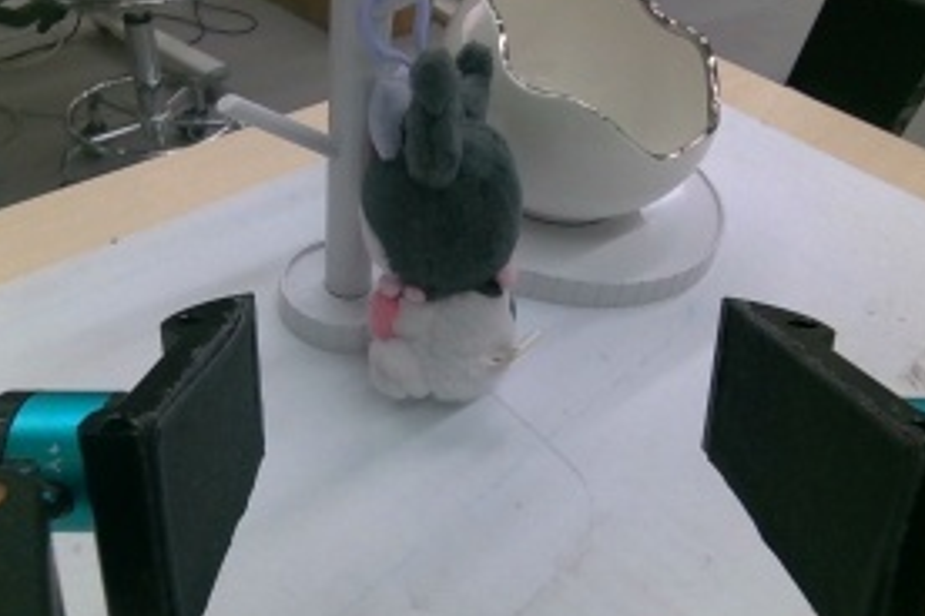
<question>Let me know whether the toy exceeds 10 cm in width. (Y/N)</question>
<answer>N.</answer>
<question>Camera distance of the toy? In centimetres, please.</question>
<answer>22.7</answer>
